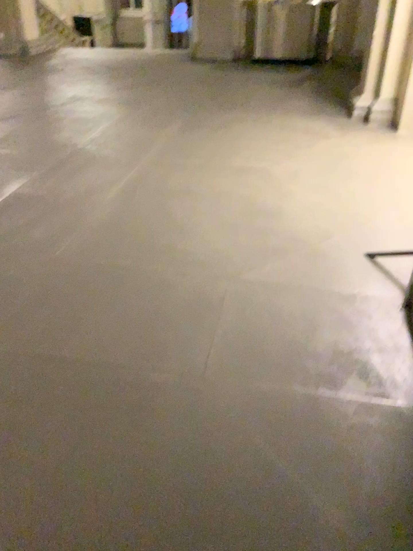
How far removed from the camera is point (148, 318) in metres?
2.14

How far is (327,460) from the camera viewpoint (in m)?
1.51

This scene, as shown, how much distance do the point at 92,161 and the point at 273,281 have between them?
2350 mm

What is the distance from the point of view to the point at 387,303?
2.25 meters

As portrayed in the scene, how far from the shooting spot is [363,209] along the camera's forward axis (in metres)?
3.20

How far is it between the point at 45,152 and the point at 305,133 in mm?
2646

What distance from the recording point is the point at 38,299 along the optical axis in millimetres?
2283

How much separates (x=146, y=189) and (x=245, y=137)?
1652 mm

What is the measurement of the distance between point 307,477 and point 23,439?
96 centimetres

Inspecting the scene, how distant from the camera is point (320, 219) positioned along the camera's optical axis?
9.97ft

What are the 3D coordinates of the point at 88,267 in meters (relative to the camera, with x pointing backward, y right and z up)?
(-2.54, -0.65, 0.01)

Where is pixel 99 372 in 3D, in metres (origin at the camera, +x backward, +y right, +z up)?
(-1.85, -0.43, -0.41)

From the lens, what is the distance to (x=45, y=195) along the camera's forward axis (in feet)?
11.1

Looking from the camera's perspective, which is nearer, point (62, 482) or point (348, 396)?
point (62, 482)

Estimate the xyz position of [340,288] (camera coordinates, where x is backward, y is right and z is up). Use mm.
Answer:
(-2354, 688, -97)

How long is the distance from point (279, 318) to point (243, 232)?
0.87 meters

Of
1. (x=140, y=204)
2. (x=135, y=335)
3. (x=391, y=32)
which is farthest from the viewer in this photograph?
(x=391, y=32)

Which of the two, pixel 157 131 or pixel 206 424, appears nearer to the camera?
pixel 206 424

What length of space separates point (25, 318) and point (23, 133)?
3343 mm

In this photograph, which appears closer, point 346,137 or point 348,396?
point 348,396

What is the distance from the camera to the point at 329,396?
1747mm

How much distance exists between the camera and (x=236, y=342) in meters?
2.00

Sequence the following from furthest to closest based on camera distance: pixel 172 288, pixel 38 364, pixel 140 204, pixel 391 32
pixel 391 32
pixel 140 204
pixel 172 288
pixel 38 364
